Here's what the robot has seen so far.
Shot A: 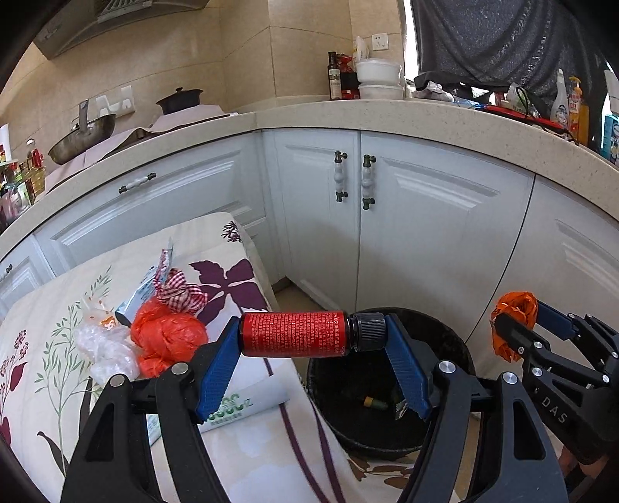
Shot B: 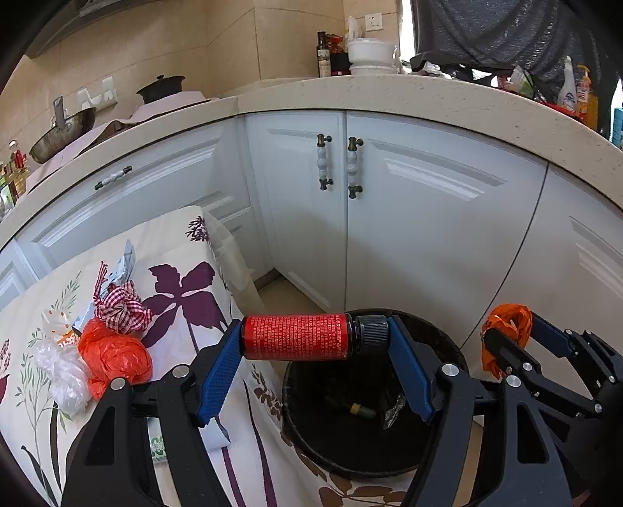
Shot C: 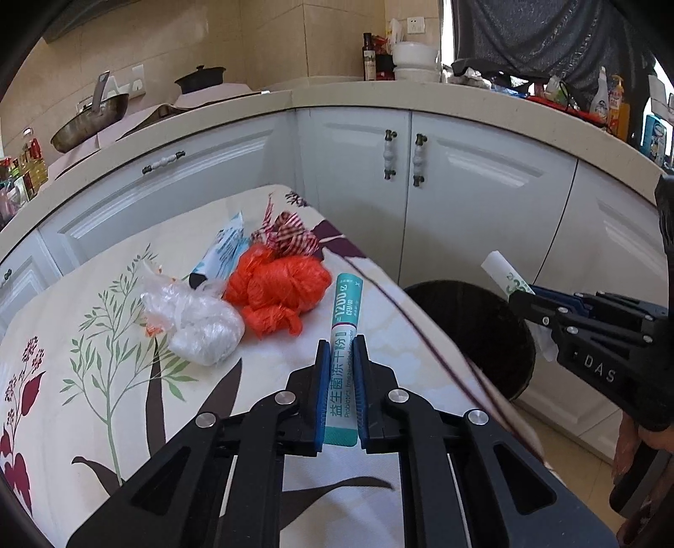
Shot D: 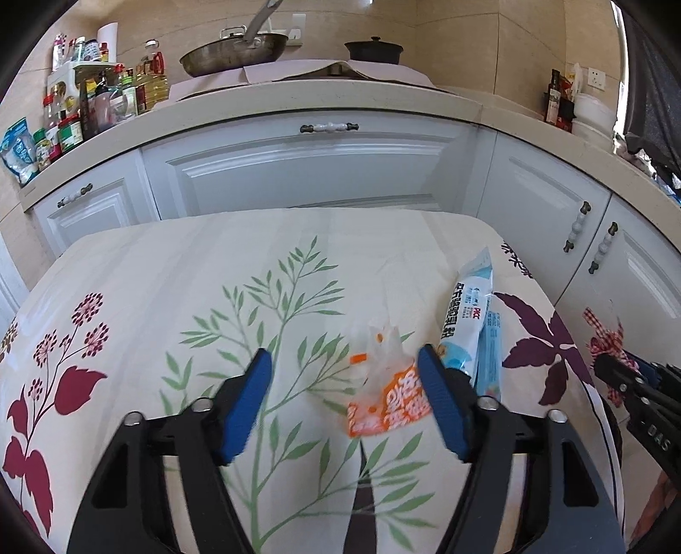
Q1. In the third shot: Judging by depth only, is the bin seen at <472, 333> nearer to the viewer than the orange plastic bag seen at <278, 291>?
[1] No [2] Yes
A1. [1]

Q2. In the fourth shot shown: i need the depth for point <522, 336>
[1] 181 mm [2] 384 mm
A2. [1]

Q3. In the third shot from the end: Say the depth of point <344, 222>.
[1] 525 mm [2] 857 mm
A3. [1]

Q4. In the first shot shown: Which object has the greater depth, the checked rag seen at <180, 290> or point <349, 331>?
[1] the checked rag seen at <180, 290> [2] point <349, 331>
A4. [1]

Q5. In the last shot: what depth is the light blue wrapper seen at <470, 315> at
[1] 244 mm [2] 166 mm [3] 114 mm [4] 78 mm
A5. [2]

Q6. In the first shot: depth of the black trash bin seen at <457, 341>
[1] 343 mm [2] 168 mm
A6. [1]

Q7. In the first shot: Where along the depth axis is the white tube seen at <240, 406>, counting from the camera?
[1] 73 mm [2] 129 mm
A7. [2]

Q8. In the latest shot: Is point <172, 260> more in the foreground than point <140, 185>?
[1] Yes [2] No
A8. [1]

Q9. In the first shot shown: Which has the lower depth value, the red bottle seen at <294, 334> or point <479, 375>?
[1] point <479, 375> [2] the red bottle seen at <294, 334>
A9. [2]

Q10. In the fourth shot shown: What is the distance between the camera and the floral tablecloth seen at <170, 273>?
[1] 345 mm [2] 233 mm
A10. [2]

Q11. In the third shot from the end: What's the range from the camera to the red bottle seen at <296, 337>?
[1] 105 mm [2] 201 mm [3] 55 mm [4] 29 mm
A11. [1]

